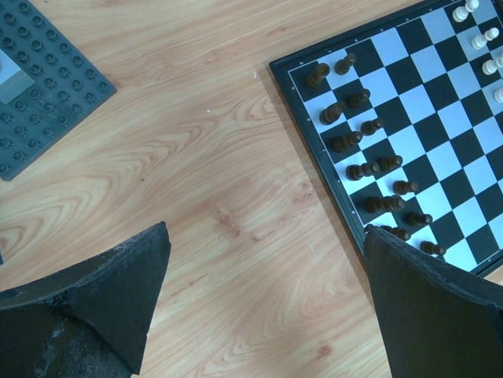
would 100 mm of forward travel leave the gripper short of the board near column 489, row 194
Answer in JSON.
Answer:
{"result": true}
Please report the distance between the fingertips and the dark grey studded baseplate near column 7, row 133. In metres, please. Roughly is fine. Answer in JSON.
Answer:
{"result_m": 0.28}
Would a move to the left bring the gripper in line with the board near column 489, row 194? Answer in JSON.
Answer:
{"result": false}
